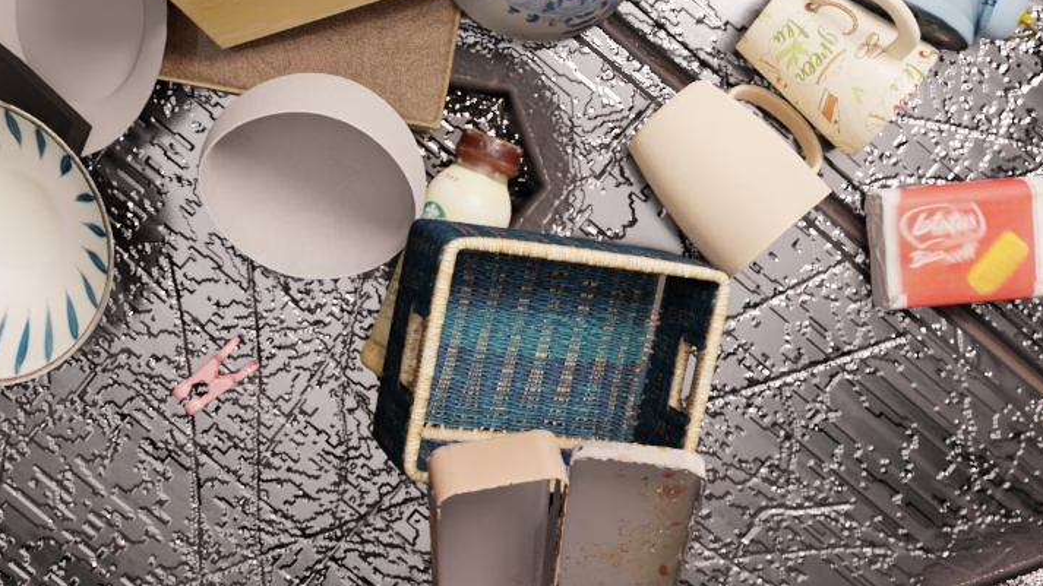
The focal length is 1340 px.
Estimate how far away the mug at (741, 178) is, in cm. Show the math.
Edge pixels: (673, 96), (788, 229)
Actual size ~ 10.8 cm
Apparent size = sqrt((788 - 673)**2 + (229 - 96)**2) = 176 px
Distance from the camera = focal length * actual size / apparent size = 1340 * 10.8 / 176 = 82.2 cm
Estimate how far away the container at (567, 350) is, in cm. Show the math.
Edge pixels: (362, 352), (718, 352)
Actual size ~ 21.2 cm
Apparent size = 718 - 362 = 356 px
Distance from the camera = focal length * actual size / apparent size = 1340 * 21.2 / 356 = 79.8 cm
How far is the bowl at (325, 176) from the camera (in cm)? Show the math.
Edge pixels: (197, 178), (426, 178)
Actual size ~ 13.8 cm
Apparent size = 426 - 197 = 229 px
Distance from the camera = focal length * actual size / apparent size = 1340 * 13.8 / 229 = 80.8 cm
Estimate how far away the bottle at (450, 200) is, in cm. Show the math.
Edge pixels: (477, 128), (377, 375)
Actual size ~ 16.5 cm
Apparent size = sqrt((477 - 377)**2 + (375 - 128)**2) = 266 px
Distance from the camera = focal length * actual size / apparent size = 1340 * 16.5 / 266 = 83.1 cm
